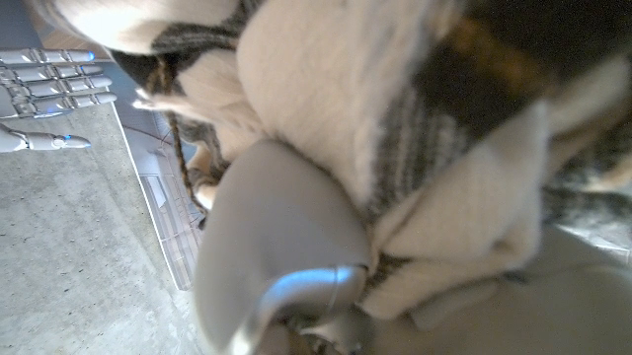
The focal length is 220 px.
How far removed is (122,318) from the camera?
2.603 ft

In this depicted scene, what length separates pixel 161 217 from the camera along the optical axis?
85.0 cm

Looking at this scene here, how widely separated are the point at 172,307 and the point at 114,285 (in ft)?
0.83

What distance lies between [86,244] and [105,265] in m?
0.09

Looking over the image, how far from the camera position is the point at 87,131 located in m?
0.72

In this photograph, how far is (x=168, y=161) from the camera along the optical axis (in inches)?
32.48

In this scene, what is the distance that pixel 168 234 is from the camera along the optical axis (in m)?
0.88

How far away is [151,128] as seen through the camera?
2.552 ft

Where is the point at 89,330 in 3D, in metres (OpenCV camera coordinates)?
(-0.738, 0.425, 0.710)

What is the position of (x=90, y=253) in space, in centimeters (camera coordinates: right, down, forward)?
(-74.9, 19.9, 72.3)

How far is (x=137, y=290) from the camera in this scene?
839mm

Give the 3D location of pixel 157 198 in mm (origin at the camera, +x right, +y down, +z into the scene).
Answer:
(-606, 36, 832)

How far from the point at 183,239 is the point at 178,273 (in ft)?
0.47

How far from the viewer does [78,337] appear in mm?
685

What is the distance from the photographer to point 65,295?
66.8 cm

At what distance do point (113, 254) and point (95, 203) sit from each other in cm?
17.6
